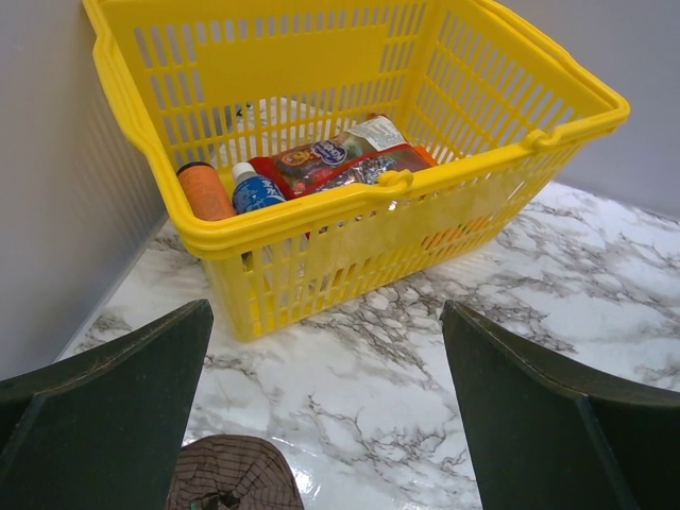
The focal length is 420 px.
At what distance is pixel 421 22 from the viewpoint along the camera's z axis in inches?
22.31

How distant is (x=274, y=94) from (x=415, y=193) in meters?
0.317

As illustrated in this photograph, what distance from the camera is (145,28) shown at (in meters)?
0.408

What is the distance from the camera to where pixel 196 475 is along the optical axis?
0.915 ft

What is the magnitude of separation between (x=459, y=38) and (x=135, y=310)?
0.529 metres

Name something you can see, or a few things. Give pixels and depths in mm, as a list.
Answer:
- green roll (236, 473): 285 mm

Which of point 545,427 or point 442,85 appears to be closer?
point 545,427

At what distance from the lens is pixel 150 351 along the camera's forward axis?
10.4cm

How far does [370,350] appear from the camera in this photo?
0.477 metres

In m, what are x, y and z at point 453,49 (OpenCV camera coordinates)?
(0.151, -0.288, 0.564)

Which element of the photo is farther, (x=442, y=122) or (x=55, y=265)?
(x=442, y=122)

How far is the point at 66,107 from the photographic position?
0.379 m

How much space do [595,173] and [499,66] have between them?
0.313 metres

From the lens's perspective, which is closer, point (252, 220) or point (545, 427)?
point (545, 427)

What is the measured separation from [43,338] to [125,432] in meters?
0.425

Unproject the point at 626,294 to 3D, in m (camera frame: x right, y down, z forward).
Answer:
(0.405, 0.049, 0.588)

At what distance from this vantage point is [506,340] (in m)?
0.104

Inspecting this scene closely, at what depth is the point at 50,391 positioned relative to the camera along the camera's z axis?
0.072m
